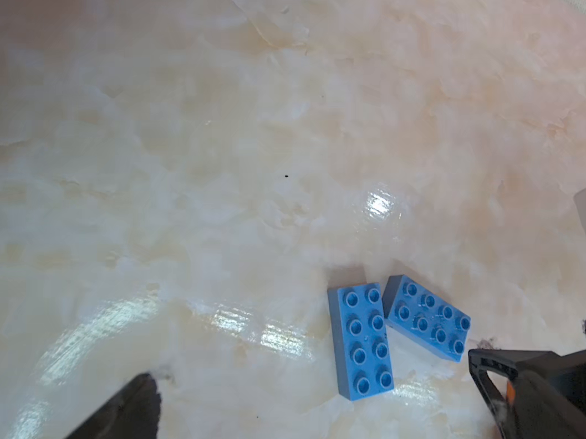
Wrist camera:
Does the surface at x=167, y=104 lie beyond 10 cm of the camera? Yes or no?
yes
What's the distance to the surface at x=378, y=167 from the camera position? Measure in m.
about 0.292 m
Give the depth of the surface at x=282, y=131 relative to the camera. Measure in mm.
about 277 mm
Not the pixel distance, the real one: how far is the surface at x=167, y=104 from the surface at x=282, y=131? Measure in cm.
about 8.0 cm
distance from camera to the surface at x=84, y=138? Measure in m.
about 0.242 m
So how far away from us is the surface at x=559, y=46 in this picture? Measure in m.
about 0.385 m
